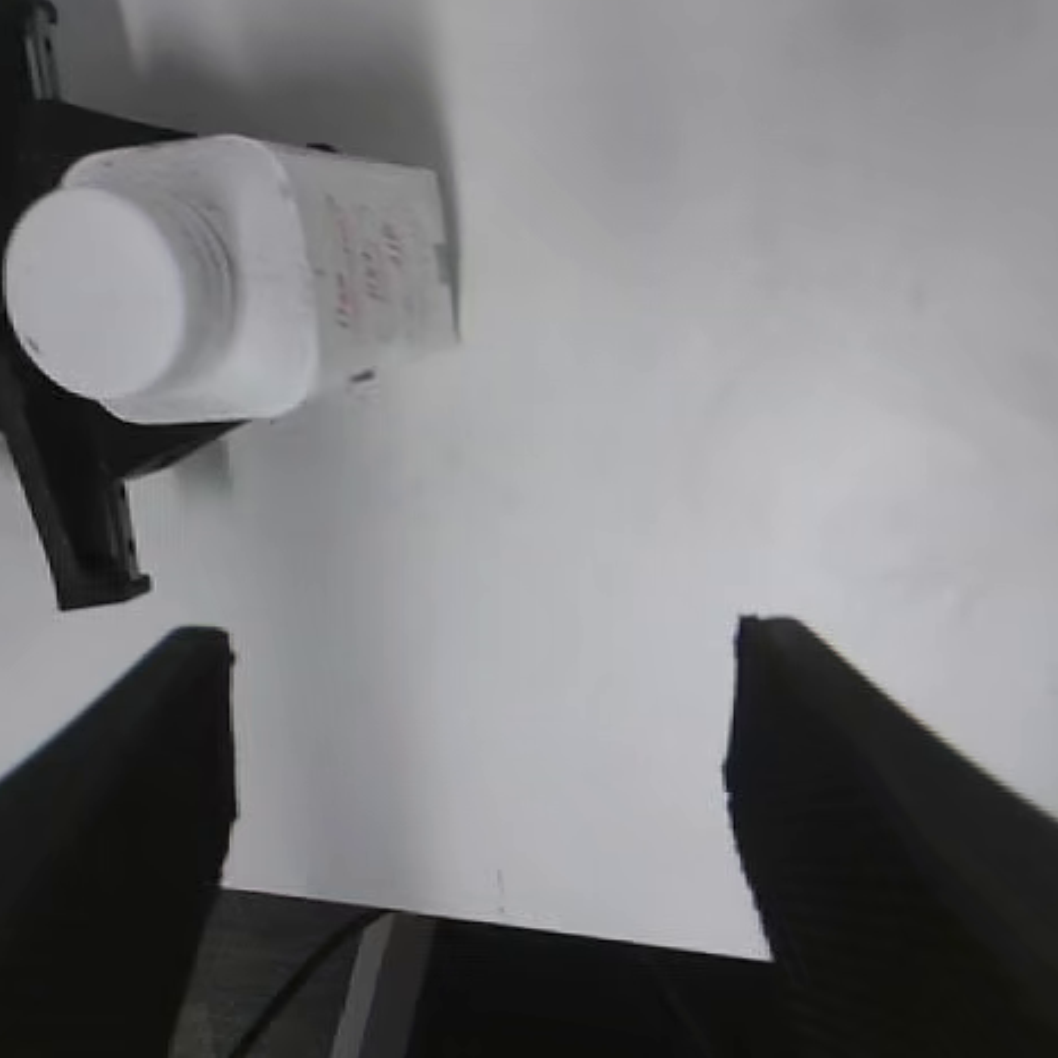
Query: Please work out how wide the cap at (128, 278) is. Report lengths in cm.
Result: 4.0 centimetres.
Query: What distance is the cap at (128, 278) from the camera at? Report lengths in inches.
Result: 8.1 inches.
